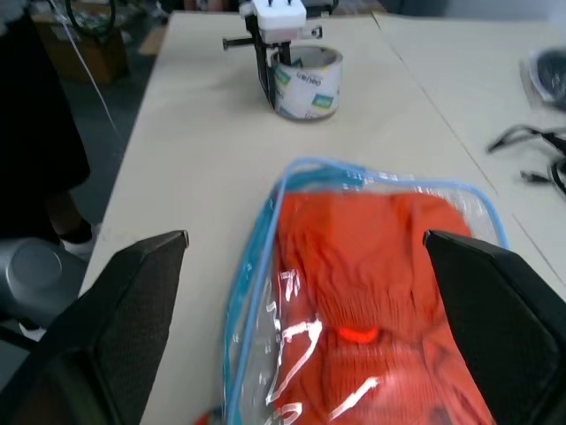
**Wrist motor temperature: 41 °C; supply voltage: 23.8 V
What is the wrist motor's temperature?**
The wrist motor's temperature is 41 °C.

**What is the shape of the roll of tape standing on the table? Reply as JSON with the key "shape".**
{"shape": "cylinder"}

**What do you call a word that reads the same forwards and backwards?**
A palindrome.

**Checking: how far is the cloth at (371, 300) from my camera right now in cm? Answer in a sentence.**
In this image, the depth of the cloth at (371, 300) is roughly 23.3 cm.

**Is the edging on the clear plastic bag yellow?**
No, it's blue.

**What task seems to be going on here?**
The gripper seems to be packing something orange-red into a clear bag, or taking it out.

